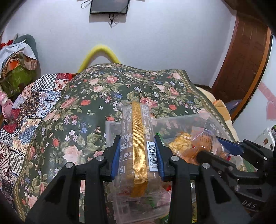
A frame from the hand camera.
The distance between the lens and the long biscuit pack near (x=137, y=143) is 9.1 cm.
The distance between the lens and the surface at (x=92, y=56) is 104.8 cm.
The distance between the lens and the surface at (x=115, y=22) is 83.3 cm.
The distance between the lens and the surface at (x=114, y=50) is 108.8 cm.
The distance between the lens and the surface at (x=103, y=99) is 27.8 cm.
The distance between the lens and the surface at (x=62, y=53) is 87.9 cm.
